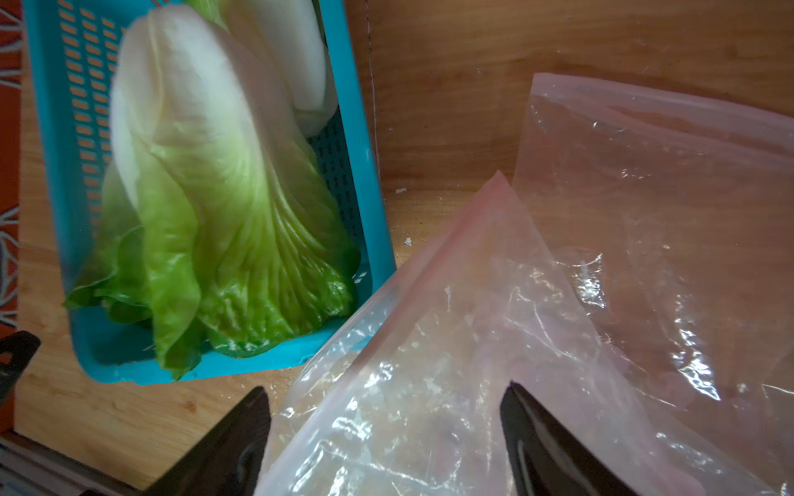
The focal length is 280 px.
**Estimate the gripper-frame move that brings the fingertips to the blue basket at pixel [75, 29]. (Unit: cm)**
left 24.7, up 12.9, forward 19.8

